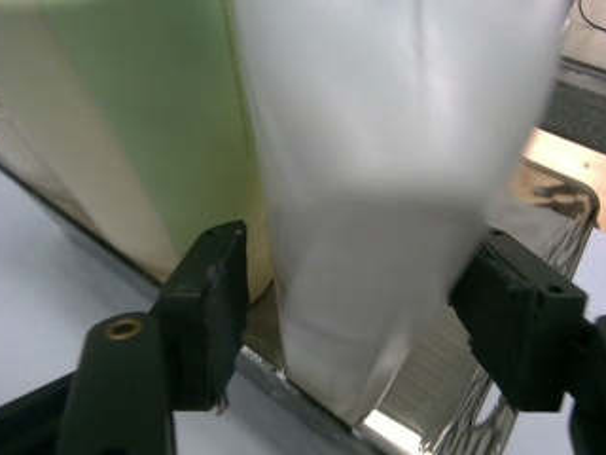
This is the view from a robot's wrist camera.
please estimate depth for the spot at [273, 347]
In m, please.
0.226 m
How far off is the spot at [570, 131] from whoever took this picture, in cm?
118.0 cm
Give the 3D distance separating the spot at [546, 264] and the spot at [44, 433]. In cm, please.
9.2 cm
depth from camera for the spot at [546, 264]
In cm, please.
7.9 cm
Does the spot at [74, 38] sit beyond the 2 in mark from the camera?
Yes
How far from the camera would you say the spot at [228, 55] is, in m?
0.117 m
